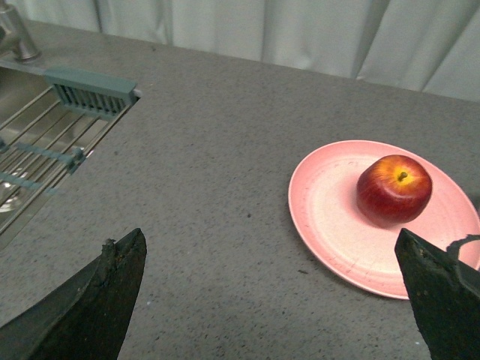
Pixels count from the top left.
the plate seen at column 352, row 247 distance to camera:
35.0 cm
the apple seen at column 394, row 189 est. width:
8.3 cm
real distance the apple seen at column 394, row 189 to the plate seen at column 352, row 247:
8.1 cm
